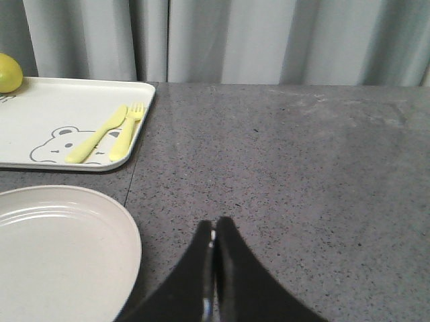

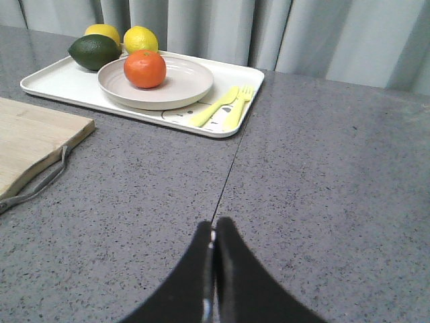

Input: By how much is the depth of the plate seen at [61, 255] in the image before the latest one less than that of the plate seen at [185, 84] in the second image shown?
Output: 12.3 inches.
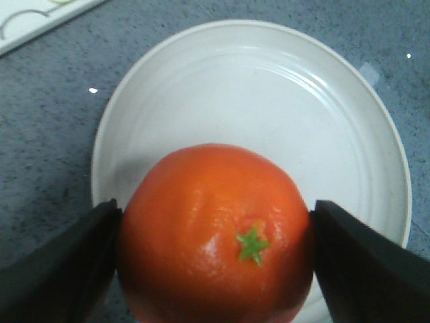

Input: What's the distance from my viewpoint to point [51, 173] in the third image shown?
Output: About 7.3 inches.
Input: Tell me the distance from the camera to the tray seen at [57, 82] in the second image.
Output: About 23.0 inches.
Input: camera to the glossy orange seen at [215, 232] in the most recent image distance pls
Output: About 3.4 inches.
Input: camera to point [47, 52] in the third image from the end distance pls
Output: About 24.6 inches.
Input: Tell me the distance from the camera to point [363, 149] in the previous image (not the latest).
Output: About 19.3 inches.
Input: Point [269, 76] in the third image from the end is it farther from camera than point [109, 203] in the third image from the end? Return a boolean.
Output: True
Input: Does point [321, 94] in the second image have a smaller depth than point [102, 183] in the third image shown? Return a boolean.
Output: False
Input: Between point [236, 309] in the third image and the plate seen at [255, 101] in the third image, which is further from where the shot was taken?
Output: The plate seen at [255, 101] in the third image.
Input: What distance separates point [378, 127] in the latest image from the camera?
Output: About 9.2 inches.
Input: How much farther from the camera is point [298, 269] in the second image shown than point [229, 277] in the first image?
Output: 9.3 inches.
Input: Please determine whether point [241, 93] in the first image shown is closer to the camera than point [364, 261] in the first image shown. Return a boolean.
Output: False
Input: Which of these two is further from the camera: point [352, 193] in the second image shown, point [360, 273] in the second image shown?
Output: Point [352, 193] in the second image shown.
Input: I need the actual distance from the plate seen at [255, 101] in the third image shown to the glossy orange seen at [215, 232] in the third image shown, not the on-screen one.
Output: About 6.2 inches.
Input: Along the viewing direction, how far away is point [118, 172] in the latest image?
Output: About 7.7 inches.
